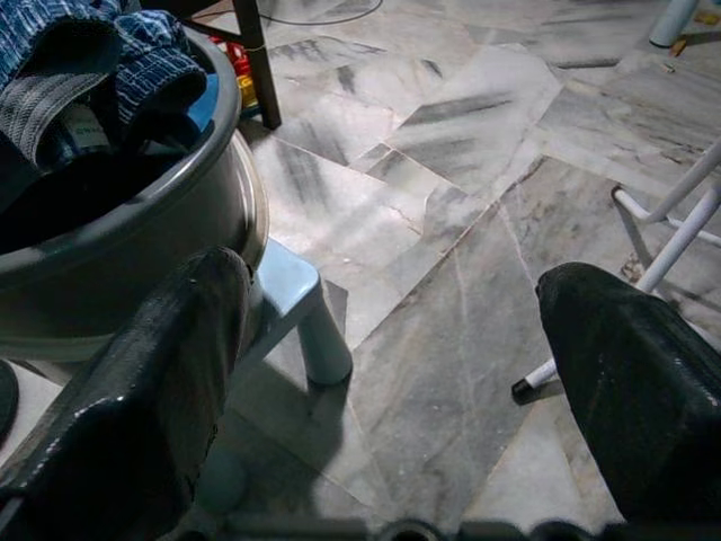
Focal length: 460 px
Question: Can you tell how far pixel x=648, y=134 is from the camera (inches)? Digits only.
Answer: 47.2

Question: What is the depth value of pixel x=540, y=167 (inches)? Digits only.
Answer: 44.4

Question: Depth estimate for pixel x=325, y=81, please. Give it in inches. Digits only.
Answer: 54.1

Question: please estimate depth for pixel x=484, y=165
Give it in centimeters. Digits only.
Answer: 113.6

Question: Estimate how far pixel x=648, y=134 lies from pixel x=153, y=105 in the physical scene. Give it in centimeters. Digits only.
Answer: 128.9

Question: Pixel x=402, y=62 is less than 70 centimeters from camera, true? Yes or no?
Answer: no

